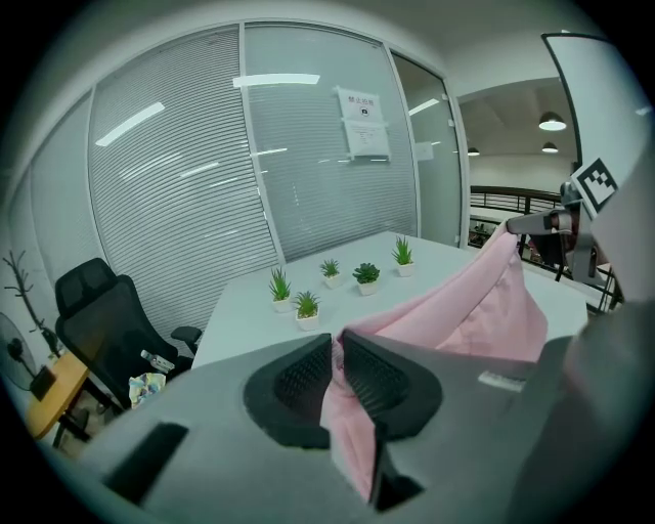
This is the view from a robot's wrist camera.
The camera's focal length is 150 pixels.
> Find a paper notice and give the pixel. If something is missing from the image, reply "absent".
(363, 127)
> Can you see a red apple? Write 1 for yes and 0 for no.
0
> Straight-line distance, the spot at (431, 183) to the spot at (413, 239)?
about 92.5 centimetres
